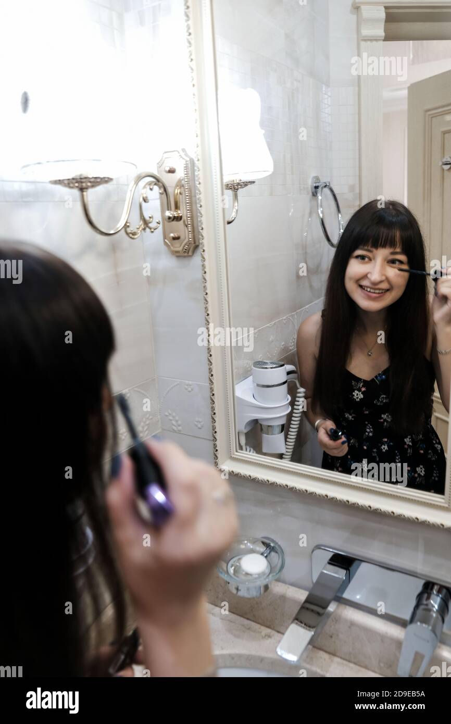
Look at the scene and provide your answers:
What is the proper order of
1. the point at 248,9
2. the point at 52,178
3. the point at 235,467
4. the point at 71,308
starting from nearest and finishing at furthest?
1. the point at 71,308
2. the point at 52,178
3. the point at 248,9
4. the point at 235,467

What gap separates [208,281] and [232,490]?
1.22ft

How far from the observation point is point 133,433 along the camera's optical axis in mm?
356

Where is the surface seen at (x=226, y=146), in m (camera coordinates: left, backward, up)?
(0.00, -0.74, 0.32)

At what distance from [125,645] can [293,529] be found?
0.46 meters

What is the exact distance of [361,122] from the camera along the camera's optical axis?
24.5 inches

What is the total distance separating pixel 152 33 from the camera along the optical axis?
0.76m

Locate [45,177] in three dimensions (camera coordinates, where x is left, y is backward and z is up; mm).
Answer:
(207, -572, 212)

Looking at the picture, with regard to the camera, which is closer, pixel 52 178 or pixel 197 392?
pixel 52 178

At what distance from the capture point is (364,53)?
0.61 meters

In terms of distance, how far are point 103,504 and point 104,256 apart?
42 cm

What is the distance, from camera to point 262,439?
841mm

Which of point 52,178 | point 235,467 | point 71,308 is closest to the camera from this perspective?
point 71,308

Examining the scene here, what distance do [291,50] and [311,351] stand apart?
41 cm

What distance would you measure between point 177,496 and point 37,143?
409 millimetres

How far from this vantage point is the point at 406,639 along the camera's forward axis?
25.5 inches

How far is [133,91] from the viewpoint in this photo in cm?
78

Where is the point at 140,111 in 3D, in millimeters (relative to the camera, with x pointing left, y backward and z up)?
(133, -780, 392)

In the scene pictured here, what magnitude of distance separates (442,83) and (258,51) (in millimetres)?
264

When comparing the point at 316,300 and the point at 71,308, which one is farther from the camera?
the point at 316,300

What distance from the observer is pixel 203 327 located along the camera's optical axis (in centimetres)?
84

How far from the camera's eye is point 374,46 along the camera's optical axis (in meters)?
0.60

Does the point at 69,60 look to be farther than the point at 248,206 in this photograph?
No
